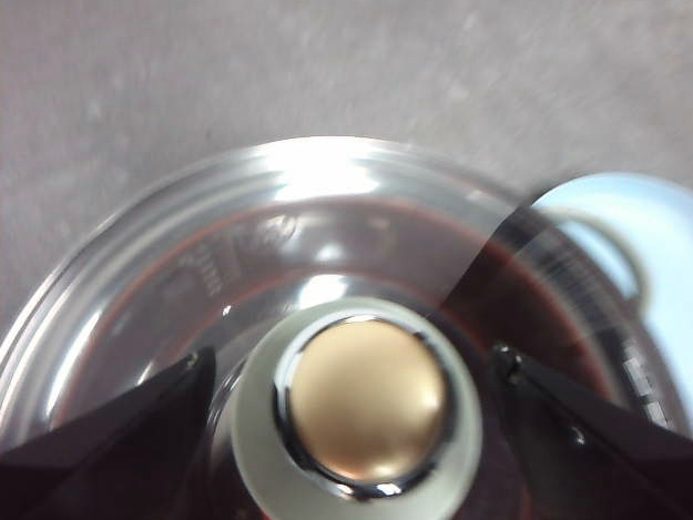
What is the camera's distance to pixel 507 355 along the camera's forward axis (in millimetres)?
120

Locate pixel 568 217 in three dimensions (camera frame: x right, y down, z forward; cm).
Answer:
(16.7, -3.2, 37.8)

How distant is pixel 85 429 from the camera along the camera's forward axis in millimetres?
89

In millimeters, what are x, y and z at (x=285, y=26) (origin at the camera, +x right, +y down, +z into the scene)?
(-54, -209, 451)

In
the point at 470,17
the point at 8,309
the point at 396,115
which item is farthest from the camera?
the point at 470,17

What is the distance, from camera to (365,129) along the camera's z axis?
40.7 cm

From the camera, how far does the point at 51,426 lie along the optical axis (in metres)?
0.18

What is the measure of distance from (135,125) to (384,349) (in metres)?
0.33

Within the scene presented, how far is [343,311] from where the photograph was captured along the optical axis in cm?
14.8

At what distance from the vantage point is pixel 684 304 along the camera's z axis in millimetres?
360

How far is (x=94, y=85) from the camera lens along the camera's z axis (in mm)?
404

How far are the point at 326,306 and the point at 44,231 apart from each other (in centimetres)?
27.9

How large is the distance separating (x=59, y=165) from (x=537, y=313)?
34.1 cm

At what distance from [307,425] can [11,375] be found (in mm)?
120

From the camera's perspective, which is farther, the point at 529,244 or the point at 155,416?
the point at 529,244

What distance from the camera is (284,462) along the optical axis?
0.14 metres

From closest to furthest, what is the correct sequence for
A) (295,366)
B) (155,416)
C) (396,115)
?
1. (155,416)
2. (295,366)
3. (396,115)

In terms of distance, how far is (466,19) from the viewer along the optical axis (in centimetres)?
47.2

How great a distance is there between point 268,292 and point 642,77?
40.8 cm

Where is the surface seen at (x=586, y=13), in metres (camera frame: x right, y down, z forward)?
(0.232, -0.238, 0.485)

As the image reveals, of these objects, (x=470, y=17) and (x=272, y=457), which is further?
(x=470, y=17)

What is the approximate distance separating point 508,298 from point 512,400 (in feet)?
0.40

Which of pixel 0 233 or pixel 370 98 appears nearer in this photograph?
pixel 0 233
